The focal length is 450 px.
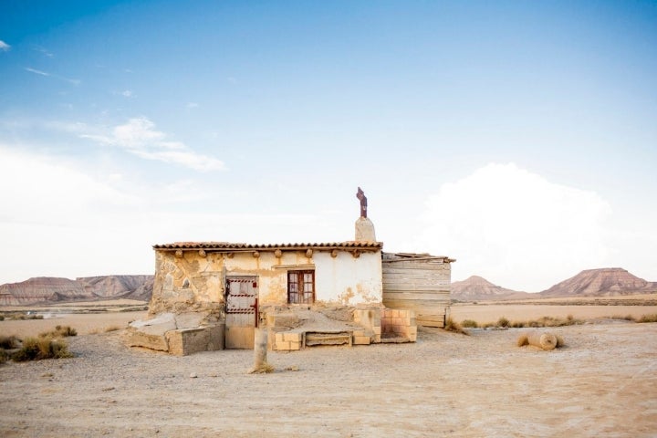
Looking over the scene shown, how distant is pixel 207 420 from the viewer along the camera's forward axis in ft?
17.9

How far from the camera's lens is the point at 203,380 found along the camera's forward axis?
27.0 ft

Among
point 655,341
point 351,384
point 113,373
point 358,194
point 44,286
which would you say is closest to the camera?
point 351,384

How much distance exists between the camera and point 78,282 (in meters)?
71.6

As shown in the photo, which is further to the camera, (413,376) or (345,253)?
(345,253)

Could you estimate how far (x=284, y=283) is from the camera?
14750 millimetres

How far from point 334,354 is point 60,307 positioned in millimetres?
47031

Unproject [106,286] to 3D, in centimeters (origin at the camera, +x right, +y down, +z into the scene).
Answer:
(-3361, 1014, 6838)

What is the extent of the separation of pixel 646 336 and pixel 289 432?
513 inches

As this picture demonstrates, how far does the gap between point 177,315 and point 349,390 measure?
8.54 m

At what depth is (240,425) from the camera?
5.21 m

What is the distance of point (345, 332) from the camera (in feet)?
41.6

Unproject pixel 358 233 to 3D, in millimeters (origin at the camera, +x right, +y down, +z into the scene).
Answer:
(1168, 557, 17797)

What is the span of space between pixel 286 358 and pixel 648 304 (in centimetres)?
3819

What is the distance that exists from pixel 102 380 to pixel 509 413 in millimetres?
6904

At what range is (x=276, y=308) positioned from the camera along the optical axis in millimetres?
14250

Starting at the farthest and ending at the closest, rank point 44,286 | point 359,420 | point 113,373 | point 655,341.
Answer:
point 44,286
point 655,341
point 113,373
point 359,420

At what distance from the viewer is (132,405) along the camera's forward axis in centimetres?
624

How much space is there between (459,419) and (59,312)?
4202 cm

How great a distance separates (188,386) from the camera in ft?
25.0

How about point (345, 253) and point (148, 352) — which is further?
point (345, 253)

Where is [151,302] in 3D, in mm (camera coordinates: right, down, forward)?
(-5725, 2707, 14656)
